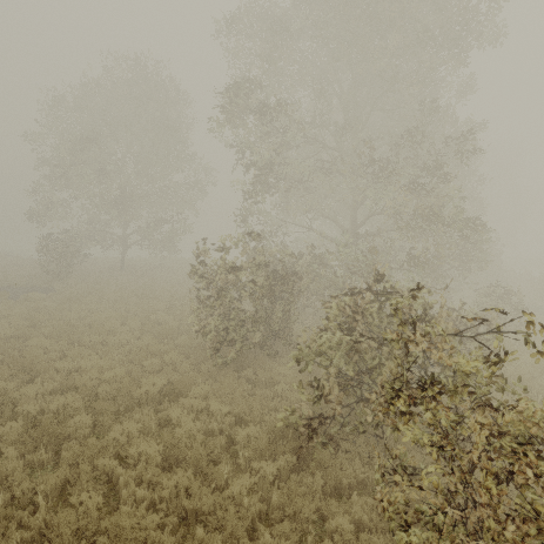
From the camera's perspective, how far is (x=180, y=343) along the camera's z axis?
12711 millimetres

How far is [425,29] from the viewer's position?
13113 mm

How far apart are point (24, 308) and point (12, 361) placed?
656 centimetres

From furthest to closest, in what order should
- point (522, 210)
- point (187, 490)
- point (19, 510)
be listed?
point (522, 210)
point (187, 490)
point (19, 510)

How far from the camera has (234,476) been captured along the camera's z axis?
23.3ft

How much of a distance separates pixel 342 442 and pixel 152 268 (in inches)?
915

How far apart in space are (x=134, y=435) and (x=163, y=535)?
2.49 meters

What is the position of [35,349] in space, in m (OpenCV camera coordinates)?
(-7.17, 2.33, 11.29)

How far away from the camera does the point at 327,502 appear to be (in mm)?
6589

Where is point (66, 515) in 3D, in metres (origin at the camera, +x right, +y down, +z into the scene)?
(-3.13, 3.67, 5.80)

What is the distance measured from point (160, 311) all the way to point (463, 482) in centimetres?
1505

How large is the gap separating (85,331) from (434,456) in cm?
1361

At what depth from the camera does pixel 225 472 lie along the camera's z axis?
6690 millimetres

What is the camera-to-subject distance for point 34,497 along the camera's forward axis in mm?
6171

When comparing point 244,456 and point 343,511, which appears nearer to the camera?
point 343,511

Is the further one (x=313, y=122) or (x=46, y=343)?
(x=313, y=122)

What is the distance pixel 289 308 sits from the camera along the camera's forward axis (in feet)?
40.3

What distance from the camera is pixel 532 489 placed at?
9.07 feet

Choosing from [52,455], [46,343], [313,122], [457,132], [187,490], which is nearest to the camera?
[187,490]

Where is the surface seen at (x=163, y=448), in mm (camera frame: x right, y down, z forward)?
(-1989, 3197, 6987)

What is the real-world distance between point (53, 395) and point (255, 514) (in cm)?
623

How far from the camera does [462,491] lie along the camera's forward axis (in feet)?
12.4

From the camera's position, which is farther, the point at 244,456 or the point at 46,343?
the point at 46,343
